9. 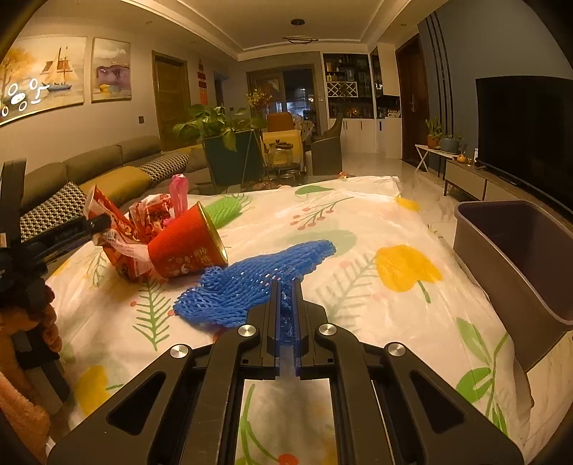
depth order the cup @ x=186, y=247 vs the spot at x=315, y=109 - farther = spot at x=315, y=109
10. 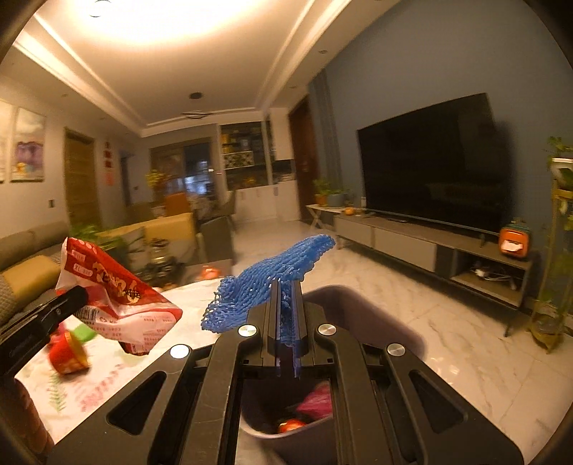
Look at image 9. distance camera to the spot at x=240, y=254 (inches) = 10.8
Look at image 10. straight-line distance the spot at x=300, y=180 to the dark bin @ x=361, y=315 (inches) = 164.3
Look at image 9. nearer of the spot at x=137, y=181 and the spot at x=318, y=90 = spot at x=137, y=181
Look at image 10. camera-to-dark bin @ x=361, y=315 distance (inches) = 12.5
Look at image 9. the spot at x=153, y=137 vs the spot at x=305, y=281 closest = spot at x=305, y=281
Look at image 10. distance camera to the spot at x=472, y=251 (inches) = 33.9
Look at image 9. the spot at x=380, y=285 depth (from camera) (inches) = 6.9
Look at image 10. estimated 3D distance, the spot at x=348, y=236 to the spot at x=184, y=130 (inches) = 171.2
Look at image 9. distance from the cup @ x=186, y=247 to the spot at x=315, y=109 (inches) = 193.5
